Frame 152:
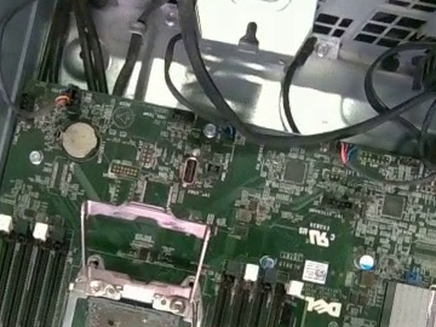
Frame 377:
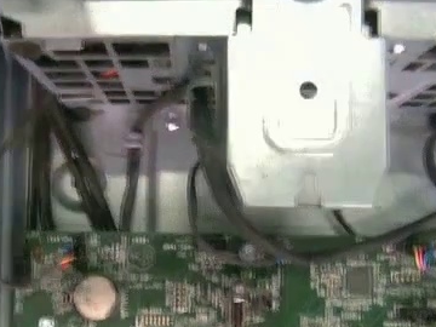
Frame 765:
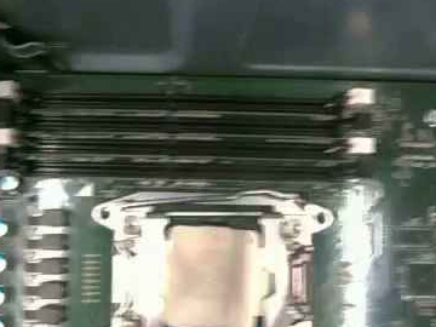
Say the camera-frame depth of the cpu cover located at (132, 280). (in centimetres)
20

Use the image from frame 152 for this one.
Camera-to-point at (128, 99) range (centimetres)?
28

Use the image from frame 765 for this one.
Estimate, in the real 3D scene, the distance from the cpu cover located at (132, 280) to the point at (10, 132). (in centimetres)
8

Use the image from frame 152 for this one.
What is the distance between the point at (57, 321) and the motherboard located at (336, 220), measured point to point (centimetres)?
17

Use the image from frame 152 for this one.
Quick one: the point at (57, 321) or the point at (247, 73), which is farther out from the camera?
point at (247, 73)

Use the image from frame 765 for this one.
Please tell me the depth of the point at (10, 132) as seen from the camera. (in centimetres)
19

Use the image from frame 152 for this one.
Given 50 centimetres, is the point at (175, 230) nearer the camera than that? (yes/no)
Yes.

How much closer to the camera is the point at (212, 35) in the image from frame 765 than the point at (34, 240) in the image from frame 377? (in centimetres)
3

